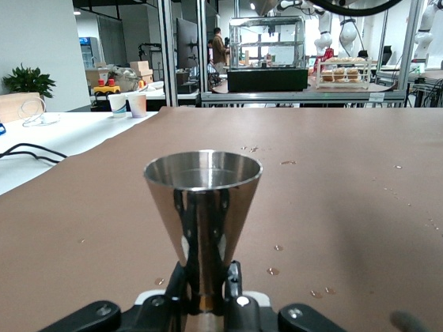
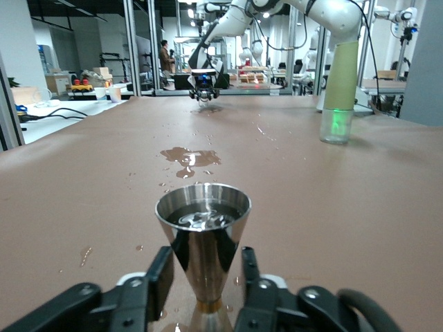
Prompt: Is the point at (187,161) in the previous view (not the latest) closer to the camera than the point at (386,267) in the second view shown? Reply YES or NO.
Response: YES

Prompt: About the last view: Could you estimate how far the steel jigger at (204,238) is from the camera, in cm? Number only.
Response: 11.0

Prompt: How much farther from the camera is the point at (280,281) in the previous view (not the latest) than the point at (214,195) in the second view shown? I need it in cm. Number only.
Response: 14.7

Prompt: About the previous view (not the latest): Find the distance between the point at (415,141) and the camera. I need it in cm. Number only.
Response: 72.6

